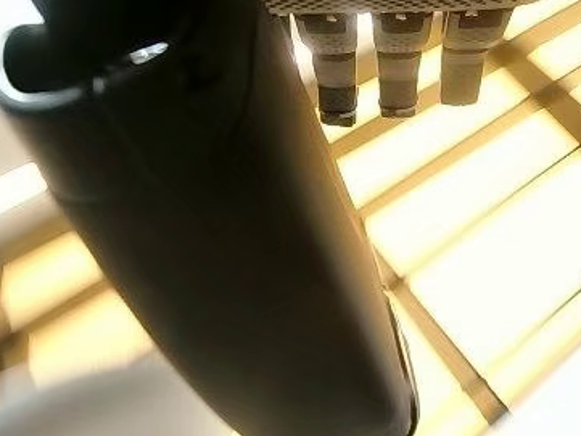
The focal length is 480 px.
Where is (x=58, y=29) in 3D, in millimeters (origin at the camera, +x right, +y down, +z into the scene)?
(-20, -17, 46)

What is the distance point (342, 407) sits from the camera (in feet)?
0.236

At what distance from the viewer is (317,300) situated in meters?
0.061

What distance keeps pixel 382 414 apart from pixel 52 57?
64 mm

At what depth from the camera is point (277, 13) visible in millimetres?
67

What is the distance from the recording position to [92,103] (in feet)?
0.151

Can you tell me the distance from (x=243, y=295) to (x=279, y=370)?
0.048ft

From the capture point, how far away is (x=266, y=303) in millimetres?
59

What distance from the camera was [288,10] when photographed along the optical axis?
69 millimetres

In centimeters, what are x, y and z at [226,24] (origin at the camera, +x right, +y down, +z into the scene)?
(-0.6, -1.8, 4.6)

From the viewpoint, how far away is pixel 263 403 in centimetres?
7.0

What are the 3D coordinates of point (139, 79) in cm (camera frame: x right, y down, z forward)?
(-1.3, -1.2, 4.5)

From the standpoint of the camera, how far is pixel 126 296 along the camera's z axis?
6.3 cm

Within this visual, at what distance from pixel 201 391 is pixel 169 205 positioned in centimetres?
3.3

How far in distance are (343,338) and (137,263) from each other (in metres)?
0.028

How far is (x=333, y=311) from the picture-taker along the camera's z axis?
0.062m
